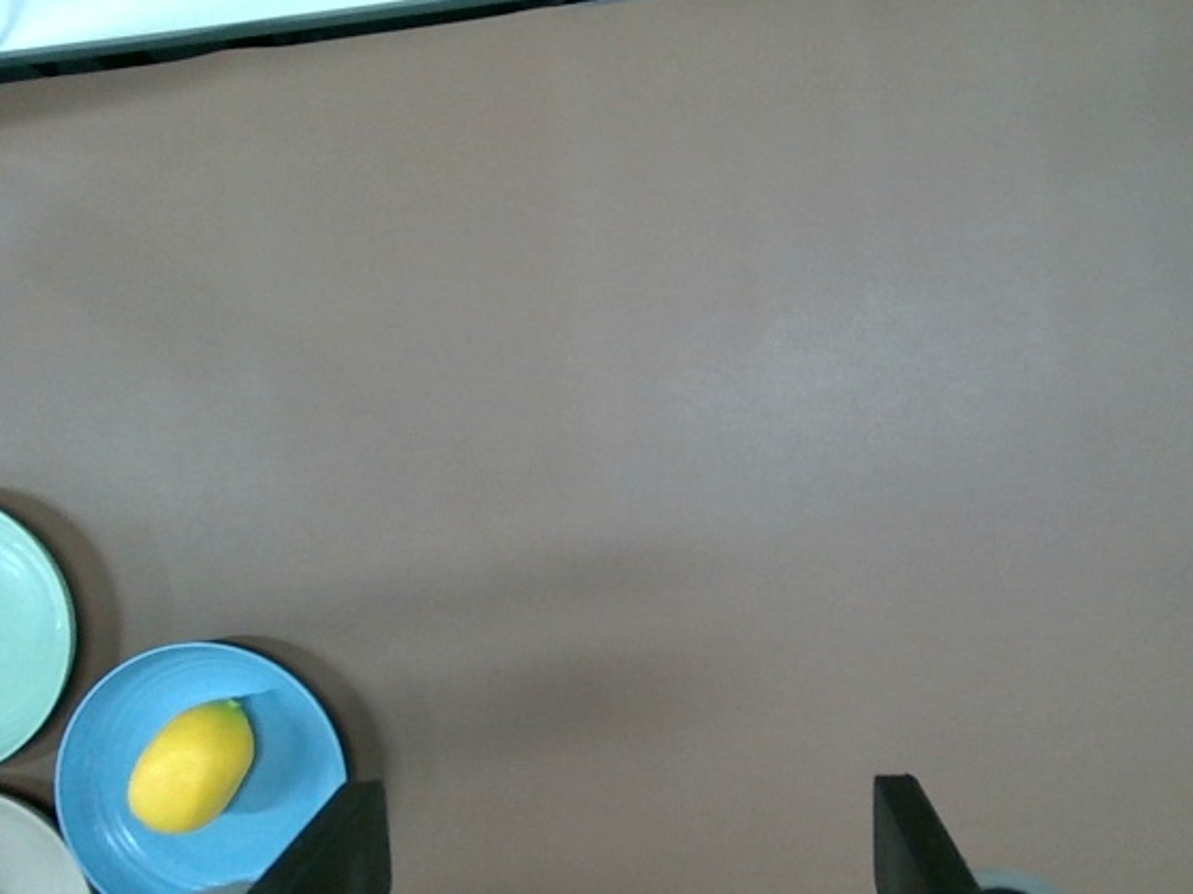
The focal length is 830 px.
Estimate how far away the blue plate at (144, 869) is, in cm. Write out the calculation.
Actual span: about 19.1 cm
Edges: (86, 872), (285, 673)
Apparent span = sqrt((285 - 86)^2 + (872 - 673)^2) = 281 px
Distance from the camera = focal length * actual span / apparent span = 830 * 19.1 / 281 = 56.4 cm
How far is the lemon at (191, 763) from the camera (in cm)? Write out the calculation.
Actual span: about 6.2 cm
Edges: (158, 734), (231, 799)
Apparent span = sqrt((231 - 158)^2 + (799 - 734)^2) = 98 px
Distance from the camera = focal length * actual span / apparent span = 830 * 6.2 / 98 = 52.5 cm
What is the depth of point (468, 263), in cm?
56.0
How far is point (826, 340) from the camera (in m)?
0.554
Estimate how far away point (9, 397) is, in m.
0.571
